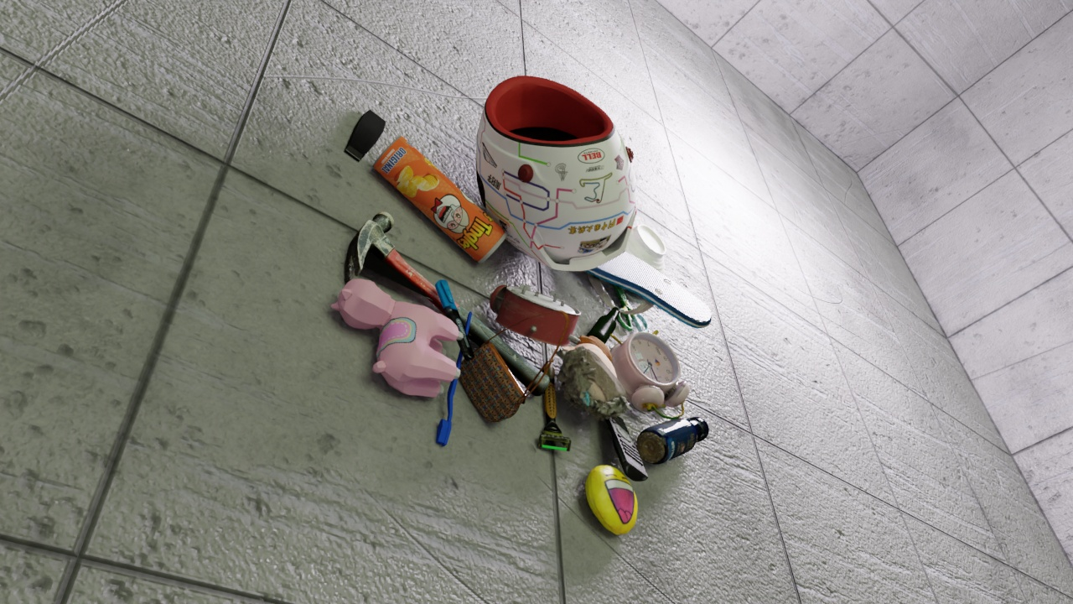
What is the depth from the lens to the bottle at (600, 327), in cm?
126.4
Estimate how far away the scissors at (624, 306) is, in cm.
137.5
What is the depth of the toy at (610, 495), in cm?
101.3
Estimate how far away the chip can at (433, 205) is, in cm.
113.1
